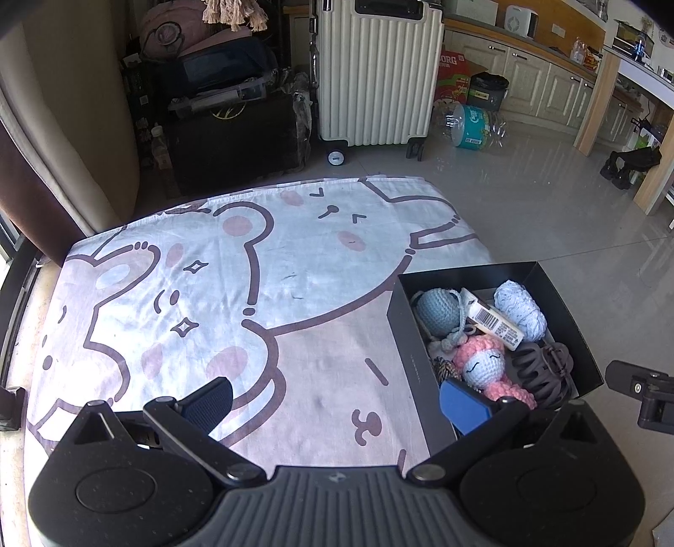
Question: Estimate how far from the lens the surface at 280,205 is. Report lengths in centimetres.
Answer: 47.9

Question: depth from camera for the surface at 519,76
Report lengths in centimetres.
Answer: 111.2

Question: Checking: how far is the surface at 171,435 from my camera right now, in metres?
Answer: 0.071

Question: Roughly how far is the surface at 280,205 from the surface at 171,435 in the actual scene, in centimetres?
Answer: 45.5

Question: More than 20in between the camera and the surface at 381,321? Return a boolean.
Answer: False

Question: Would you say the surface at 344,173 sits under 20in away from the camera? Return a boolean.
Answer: False

